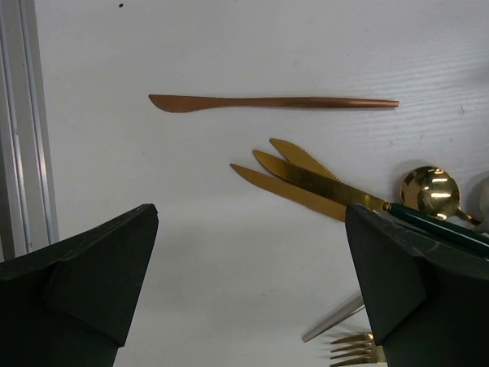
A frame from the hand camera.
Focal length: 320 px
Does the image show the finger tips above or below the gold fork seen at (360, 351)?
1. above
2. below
1

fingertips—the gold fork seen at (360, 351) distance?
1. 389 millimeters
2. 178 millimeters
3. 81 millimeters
2

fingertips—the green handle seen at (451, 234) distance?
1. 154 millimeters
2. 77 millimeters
1

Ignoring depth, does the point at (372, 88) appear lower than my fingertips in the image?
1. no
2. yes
1

